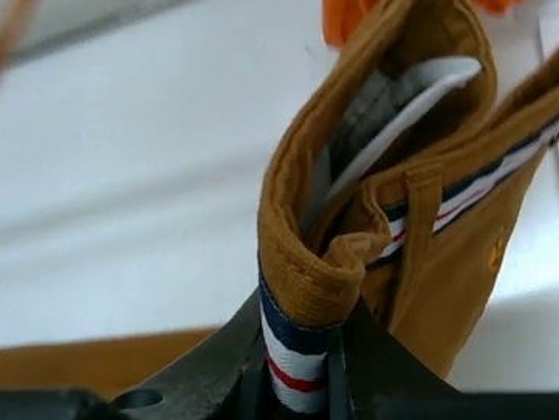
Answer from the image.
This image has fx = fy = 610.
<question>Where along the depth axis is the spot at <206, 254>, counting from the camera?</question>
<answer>Somewhere near 55.2 cm.</answer>
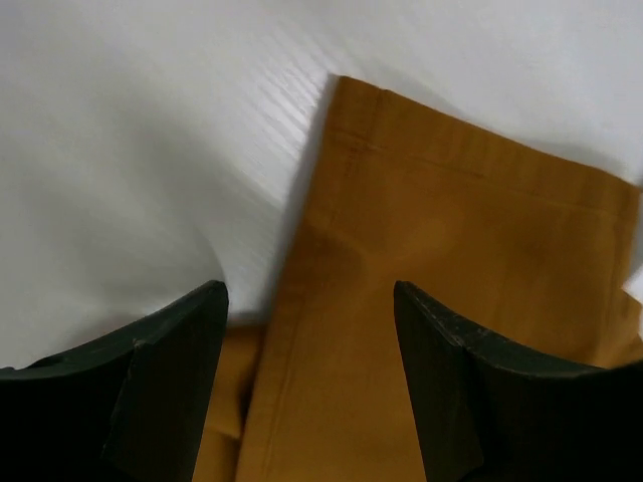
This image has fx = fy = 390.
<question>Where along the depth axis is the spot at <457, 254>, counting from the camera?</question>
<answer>Somewhere near 18.3 cm.</answer>
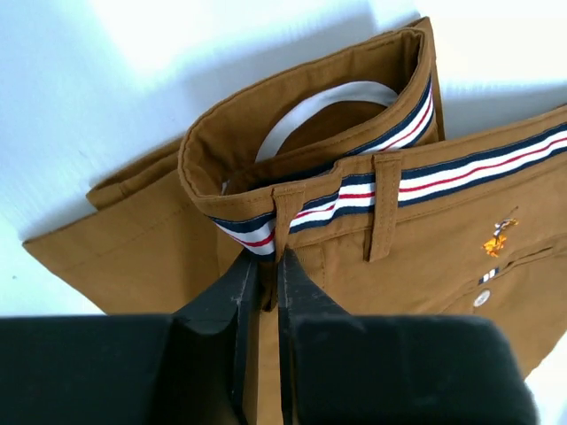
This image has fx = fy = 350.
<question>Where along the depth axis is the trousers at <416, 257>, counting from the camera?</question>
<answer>Somewhere near 18.9 cm.</answer>
